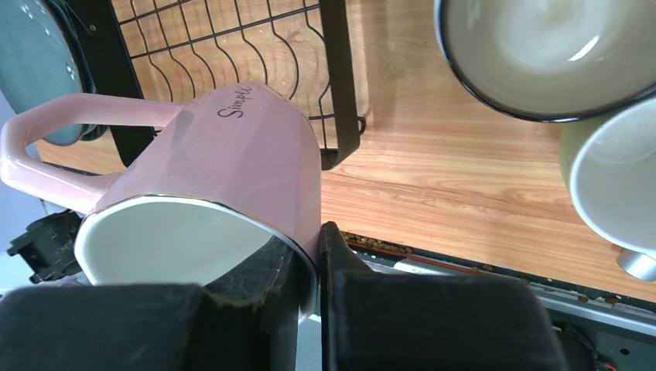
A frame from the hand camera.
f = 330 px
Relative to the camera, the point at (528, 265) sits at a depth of 12 inches.
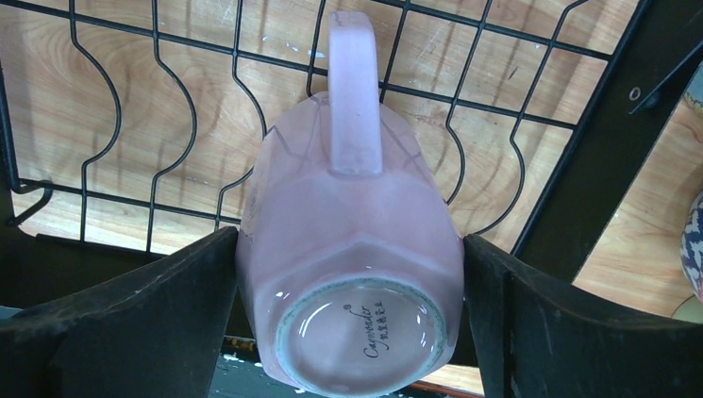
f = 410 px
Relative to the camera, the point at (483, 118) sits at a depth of 9 inches.
